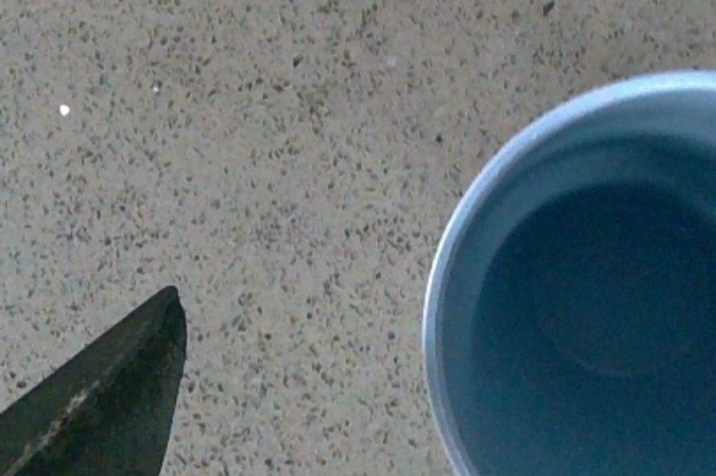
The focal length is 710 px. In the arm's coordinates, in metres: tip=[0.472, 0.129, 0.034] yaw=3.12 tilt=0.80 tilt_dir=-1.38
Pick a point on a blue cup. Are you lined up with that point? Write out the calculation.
Blue cup: at (618, 256)
Where the gripper would land if lowered straight down: (464, 313)
Gap right in the image: about 0.033 m
Gap up in the image: about 0.022 m
Image right, in the arm's axes = (cos(yaw), sin(yaw)) = (cos(3.12), sin(3.12)) = (-1.000, 0.022)
Image up, in the arm's axes = (-sin(yaw), cos(yaw)) = (-0.022, -1.000)
Move = gap right * image right + gap up * image up = 0.033 * (-1.000, 0.022) + 0.022 * (-0.022, -1.000) = (-0.033, -0.021) m
Goal = tip + move = (0.472, 0.129) + (-0.033, -0.021) = (0.439, 0.108) m
Distance to move = sqrt((-0.033)^2 + (-0.021)^2) = 0.039 m
Lined up (within 0.02 m)? 0.039 >= 0.02, so no
